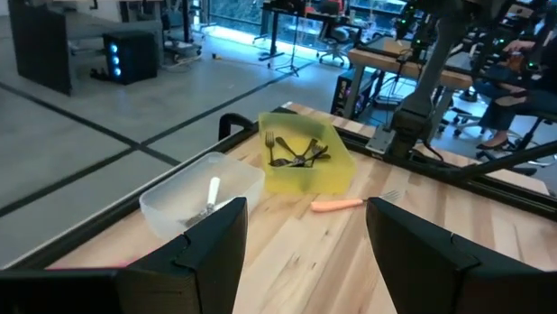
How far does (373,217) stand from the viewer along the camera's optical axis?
10.0 centimetres

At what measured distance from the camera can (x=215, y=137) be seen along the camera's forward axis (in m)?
2.37

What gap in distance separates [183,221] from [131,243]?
0.08 metres

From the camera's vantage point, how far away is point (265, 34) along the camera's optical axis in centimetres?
481.0

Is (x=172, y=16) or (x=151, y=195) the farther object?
(x=172, y=16)

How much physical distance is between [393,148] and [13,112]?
2950 millimetres

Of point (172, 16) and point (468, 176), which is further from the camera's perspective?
point (172, 16)

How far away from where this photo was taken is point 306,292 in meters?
0.41

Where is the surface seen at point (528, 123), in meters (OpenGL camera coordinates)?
(2.348, 0.317, -2.697)

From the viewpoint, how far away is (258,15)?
474.8 cm

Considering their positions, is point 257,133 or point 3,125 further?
point 3,125

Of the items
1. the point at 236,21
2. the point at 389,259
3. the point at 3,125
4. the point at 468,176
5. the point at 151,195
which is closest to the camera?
the point at 389,259

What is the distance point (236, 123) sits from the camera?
0.77 metres

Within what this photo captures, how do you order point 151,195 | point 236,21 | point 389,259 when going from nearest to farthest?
point 389,259
point 151,195
point 236,21

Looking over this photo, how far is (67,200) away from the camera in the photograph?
1614mm

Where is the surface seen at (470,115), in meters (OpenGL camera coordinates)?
(2.012, 0.438, -3.018)

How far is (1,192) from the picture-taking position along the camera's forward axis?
5.299 feet

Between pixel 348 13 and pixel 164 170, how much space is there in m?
3.29

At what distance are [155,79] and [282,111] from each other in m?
2.86

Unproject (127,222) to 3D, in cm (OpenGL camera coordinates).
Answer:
(-24.6, -10.7, -47.3)

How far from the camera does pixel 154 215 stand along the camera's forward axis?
0.43m

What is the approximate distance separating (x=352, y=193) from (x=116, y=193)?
1556 millimetres

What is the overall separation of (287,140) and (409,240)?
27.42 inches
